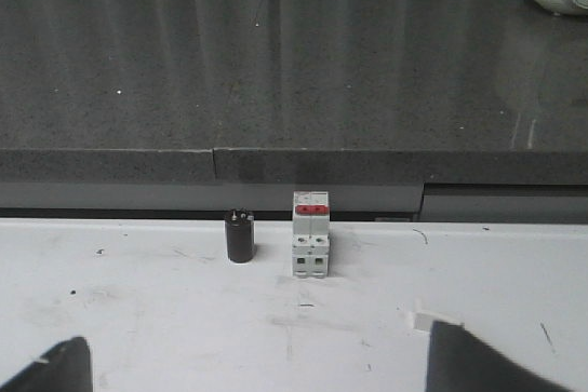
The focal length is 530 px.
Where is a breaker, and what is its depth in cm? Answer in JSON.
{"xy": [311, 204], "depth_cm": 52.8}
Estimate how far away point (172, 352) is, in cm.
47.3
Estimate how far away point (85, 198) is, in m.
0.628
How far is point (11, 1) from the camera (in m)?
1.036
